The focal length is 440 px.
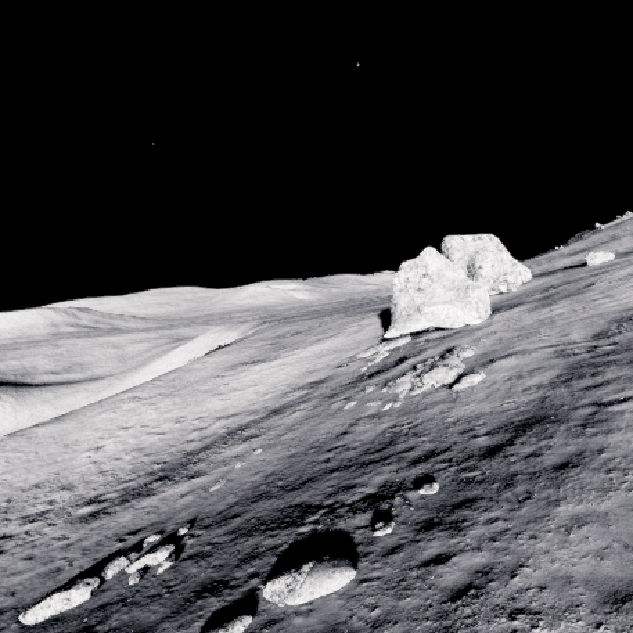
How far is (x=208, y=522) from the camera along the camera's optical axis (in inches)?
600

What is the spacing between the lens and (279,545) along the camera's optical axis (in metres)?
11.5

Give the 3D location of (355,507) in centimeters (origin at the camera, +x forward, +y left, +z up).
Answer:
(1179, -103, -503)

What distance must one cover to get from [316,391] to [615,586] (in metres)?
22.6

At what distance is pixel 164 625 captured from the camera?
32.5 ft

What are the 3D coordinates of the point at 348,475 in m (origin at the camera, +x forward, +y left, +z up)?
(14.01, -1.01, -4.99)

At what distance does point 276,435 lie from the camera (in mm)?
23124

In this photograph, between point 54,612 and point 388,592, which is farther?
point 54,612

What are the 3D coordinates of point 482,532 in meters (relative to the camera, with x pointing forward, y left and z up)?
(8.57, -3.20, -4.15)

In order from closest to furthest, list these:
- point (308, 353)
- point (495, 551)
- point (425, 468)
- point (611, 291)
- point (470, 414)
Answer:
point (495, 551)
point (425, 468)
point (470, 414)
point (611, 291)
point (308, 353)

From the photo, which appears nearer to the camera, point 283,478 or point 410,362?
point 283,478

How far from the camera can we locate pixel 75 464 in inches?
1286

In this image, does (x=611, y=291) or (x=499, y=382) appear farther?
(x=611, y=291)

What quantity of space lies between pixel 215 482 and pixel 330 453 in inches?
239

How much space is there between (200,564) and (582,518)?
376 inches

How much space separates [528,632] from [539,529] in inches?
90.2

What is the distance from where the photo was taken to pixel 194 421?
110 feet

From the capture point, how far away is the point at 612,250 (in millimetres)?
53432

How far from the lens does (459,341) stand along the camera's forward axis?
82.2ft

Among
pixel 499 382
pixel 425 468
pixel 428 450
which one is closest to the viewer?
pixel 425 468

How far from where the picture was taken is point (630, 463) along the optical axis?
29.4 feet

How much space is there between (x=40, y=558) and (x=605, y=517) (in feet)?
68.4

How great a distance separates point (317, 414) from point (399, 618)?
16210 millimetres
